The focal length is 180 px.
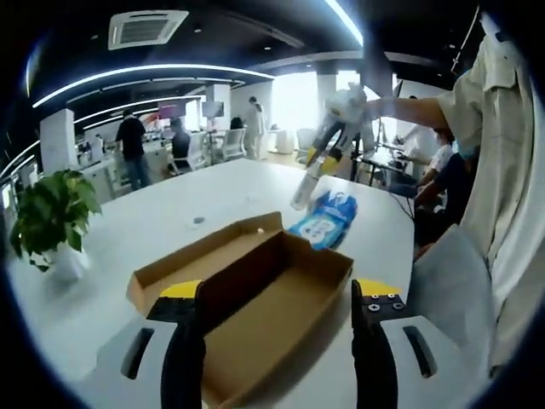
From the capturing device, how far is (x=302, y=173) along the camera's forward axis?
0.985m

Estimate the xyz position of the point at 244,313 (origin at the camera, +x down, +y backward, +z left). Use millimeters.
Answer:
(190, -264, 59)

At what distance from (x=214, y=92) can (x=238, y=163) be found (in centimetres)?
543.5

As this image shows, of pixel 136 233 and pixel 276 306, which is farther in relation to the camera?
pixel 136 233

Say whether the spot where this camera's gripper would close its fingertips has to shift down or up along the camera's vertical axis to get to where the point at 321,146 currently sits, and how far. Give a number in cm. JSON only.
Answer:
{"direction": "up", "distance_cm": 17.0}

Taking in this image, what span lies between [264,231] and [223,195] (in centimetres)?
38.1

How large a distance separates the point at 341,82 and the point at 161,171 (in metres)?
4.796

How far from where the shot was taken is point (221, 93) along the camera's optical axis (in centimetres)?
519.7

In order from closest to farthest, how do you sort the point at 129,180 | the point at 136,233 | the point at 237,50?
the point at 136,233 < the point at 129,180 < the point at 237,50

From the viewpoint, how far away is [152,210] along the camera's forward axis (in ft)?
1.924

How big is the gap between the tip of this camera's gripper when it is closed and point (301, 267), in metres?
0.243

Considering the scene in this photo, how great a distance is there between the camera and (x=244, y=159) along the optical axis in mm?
1283

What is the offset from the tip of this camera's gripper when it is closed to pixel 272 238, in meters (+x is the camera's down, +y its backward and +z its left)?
(0.015, -0.203, 0.010)

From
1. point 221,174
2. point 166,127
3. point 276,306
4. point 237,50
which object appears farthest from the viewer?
point 237,50

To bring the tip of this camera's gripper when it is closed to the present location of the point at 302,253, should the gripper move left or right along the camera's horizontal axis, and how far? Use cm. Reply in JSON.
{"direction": "right", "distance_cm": 4.8}

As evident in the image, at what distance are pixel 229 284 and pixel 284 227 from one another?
0.917ft

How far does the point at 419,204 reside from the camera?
0.997 m

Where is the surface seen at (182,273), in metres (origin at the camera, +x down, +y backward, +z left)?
(0.148, -0.315, 0.201)

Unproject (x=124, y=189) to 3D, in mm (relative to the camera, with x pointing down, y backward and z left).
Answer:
(-212, -2100, 2489)

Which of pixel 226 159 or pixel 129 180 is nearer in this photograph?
pixel 129 180

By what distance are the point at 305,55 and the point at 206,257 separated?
182.48 inches

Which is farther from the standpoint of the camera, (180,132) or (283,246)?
(180,132)

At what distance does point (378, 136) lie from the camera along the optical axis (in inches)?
64.51

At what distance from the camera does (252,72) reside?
13.883 feet

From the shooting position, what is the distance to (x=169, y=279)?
297 mm

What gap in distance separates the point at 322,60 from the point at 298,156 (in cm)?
294.1

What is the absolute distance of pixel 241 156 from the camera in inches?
127.56
